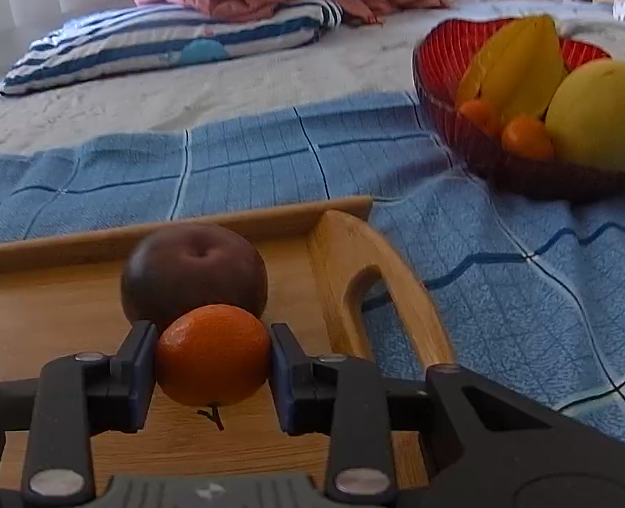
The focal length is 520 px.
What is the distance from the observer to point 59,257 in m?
0.285

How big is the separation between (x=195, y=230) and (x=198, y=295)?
0.032 metres

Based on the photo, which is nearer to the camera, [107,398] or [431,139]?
[107,398]

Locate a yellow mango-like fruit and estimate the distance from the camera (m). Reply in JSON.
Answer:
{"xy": [605, 125], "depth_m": 0.291}

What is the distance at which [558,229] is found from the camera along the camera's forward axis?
0.908ft

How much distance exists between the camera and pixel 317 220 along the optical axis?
29.7cm

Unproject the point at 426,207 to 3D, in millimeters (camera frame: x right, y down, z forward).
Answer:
(70, -27, 314)

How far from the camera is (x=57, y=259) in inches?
11.24

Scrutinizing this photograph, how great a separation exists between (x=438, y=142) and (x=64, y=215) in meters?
0.296

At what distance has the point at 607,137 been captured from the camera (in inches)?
11.53

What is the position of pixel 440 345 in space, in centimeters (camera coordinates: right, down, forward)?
(4.4, 3.1, 17.2)

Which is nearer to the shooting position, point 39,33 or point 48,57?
point 48,57

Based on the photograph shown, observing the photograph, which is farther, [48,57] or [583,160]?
[48,57]

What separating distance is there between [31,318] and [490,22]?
0.434m

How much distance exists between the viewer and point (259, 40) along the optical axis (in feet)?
2.859

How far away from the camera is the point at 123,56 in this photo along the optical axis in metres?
0.881

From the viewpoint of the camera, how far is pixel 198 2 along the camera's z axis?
90.2cm

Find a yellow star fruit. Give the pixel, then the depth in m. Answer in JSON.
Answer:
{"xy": [517, 69], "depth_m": 0.351}

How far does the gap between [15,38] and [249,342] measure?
62.76 inches
